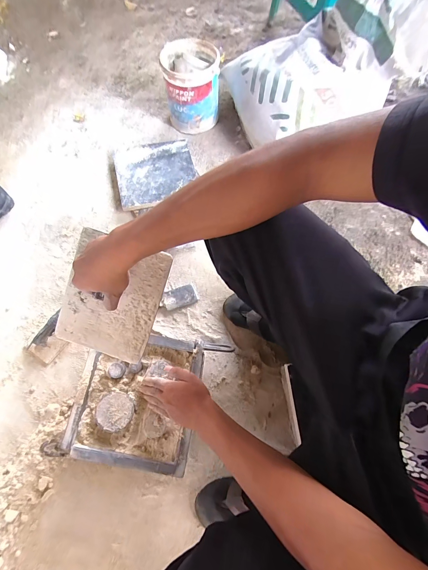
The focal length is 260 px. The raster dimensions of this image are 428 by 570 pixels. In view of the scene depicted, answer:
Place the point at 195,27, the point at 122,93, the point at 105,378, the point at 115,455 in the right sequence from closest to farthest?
1. the point at 115,455
2. the point at 105,378
3. the point at 122,93
4. the point at 195,27

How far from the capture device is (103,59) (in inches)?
40.70

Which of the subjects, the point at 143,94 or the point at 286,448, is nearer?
the point at 286,448

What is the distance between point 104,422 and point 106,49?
1341mm

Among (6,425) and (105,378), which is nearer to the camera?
(105,378)

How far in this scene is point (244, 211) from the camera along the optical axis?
285mm

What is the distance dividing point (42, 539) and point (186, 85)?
3.798ft

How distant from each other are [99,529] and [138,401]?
0.953 feet

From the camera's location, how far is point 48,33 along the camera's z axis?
3.508 ft

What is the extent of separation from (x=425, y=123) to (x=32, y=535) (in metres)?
0.90

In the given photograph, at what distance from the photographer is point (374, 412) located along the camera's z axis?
309 mm

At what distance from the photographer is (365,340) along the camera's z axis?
1.115 ft

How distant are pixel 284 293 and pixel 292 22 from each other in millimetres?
1444

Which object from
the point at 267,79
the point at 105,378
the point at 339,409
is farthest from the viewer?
the point at 267,79

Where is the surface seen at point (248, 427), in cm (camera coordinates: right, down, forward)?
(8.2, 33.9, 62.0)

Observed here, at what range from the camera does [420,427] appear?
0.24 meters

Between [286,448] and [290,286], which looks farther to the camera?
[286,448]

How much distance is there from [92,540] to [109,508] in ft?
0.21

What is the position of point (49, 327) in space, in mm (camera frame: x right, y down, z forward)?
(-396, 103, 626)

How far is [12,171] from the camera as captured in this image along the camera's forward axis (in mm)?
825

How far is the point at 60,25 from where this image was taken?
1.09 m

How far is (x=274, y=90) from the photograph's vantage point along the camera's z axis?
0.76 metres

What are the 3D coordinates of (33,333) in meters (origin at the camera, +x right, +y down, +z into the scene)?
(-0.468, 0.125, 0.674)
